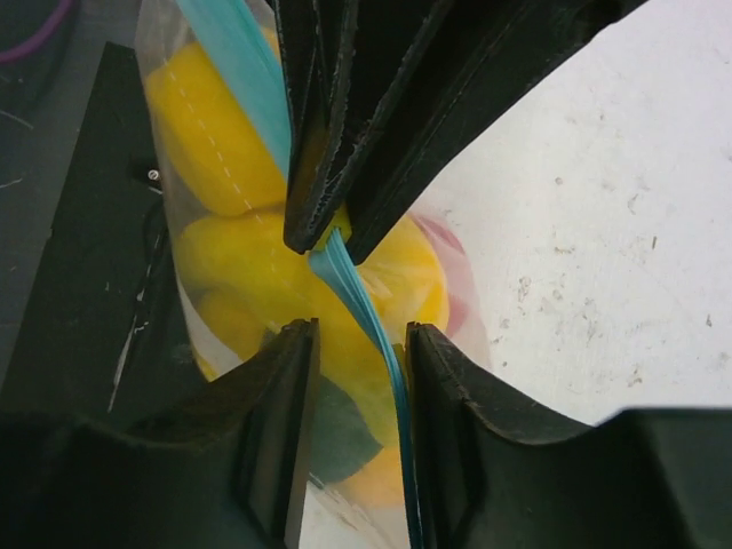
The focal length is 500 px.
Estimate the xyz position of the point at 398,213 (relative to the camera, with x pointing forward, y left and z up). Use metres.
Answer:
(0.117, -0.008, 0.014)

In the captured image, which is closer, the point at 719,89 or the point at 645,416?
the point at 645,416

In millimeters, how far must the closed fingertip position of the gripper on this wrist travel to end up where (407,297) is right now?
20

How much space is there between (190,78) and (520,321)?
1.093 feet

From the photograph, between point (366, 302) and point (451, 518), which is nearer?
point (451, 518)

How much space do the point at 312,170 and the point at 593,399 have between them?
40.2cm

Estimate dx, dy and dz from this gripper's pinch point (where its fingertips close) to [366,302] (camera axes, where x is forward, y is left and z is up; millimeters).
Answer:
(-22, -1, 11)

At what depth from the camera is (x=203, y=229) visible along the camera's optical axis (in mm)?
173

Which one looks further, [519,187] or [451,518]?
[519,187]

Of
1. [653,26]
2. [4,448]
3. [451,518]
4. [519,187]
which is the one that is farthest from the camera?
[653,26]

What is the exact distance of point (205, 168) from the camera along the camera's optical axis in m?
0.167

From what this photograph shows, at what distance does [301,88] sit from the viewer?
0.379 feet

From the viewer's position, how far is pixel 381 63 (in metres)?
0.085

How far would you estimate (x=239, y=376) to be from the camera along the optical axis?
9.9 centimetres

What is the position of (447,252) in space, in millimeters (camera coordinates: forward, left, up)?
(408, -67, 18)

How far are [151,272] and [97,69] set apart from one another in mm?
152

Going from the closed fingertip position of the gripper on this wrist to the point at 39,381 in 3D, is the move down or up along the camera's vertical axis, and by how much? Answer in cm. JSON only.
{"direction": "down", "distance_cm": 5.5}

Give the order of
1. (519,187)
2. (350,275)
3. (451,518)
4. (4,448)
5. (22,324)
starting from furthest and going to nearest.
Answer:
(519,187)
(22,324)
(350,275)
(451,518)
(4,448)

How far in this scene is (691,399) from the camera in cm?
44.8

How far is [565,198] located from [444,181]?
114 millimetres

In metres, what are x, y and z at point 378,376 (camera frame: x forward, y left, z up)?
(0.154, -0.004, -0.032)

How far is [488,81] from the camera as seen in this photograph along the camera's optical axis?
9.1 cm

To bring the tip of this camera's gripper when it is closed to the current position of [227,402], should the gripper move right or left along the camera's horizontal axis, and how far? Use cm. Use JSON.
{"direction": "left", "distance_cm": 2.3}

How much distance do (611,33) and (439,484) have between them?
503 millimetres

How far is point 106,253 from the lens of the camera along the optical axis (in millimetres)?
351

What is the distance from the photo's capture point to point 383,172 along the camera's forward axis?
0.108m

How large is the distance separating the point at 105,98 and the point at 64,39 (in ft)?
0.173
